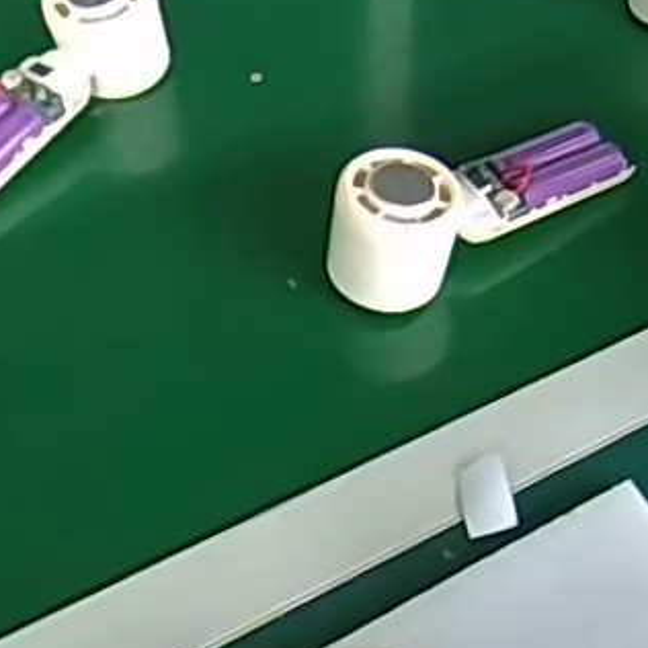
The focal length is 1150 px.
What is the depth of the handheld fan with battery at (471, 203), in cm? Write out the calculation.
Edge pixels: (331, 286), (592, 124)
True size ~ 14.6 cm
Size in pixels = sqrt((592 - 331)**2 + (286 - 124)**2) = 307 px
Depth = focal length * true size / size in pixels = 1150 * 14.6 / 307 = 54.7 cm
